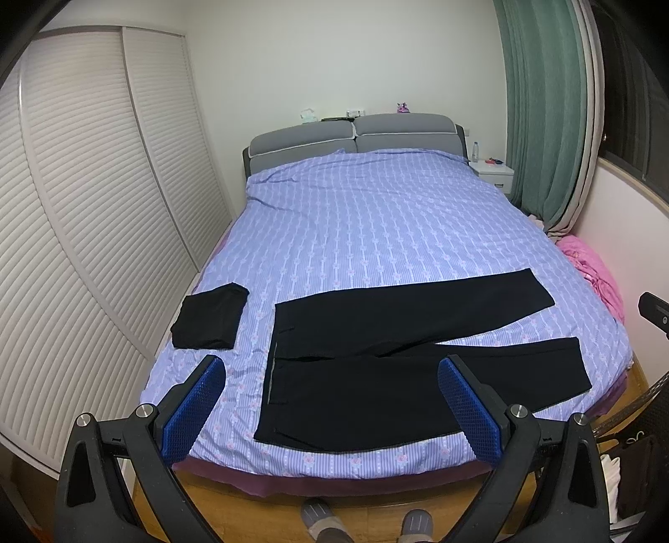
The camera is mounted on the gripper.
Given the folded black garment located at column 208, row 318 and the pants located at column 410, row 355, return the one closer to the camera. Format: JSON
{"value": "pants"}
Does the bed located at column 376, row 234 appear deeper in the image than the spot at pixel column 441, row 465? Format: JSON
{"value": true}
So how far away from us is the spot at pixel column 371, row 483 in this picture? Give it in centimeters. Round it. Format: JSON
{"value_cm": 43}
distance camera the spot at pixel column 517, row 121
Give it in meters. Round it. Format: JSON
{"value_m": 1.45}
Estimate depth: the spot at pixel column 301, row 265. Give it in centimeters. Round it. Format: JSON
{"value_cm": 93}
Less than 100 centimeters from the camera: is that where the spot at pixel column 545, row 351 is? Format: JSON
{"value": true}
